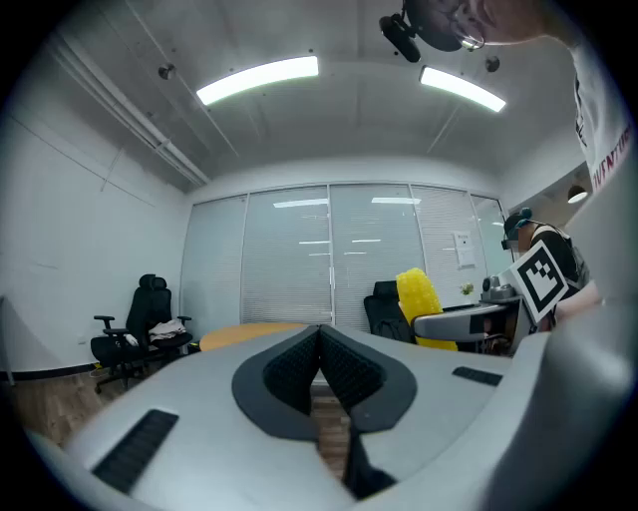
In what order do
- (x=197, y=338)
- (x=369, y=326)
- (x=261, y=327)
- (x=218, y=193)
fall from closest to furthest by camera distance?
(x=261, y=327) → (x=369, y=326) → (x=197, y=338) → (x=218, y=193)

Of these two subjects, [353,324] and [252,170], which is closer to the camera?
[353,324]

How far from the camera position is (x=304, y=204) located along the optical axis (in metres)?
1.827

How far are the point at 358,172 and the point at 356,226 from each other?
0.798 m

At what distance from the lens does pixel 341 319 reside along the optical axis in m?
1.506

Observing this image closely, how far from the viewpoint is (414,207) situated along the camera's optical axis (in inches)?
66.38

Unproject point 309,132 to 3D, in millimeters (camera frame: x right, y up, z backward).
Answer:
(-138, 1998, -2089)

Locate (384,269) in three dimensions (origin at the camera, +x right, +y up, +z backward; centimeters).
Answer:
(73.1, -18.5, -157.1)

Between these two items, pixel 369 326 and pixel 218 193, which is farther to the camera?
pixel 218 193

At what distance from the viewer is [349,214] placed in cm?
174.1

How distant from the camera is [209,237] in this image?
6.190ft

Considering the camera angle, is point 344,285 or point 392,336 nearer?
point 392,336

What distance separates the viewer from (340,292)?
156.6 centimetres

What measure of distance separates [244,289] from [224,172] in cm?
197.2

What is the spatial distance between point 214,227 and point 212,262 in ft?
1.727

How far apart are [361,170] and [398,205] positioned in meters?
0.687

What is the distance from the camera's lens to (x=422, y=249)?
157.2cm

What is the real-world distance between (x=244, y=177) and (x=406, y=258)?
8.192ft

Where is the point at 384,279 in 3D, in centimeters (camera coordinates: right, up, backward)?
(72.4, -29.2, -154.9)

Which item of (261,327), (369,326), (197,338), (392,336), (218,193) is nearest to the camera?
(392,336)

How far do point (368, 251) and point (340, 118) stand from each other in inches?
86.32

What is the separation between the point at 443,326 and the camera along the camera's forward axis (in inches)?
4.77

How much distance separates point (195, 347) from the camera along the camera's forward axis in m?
1.112
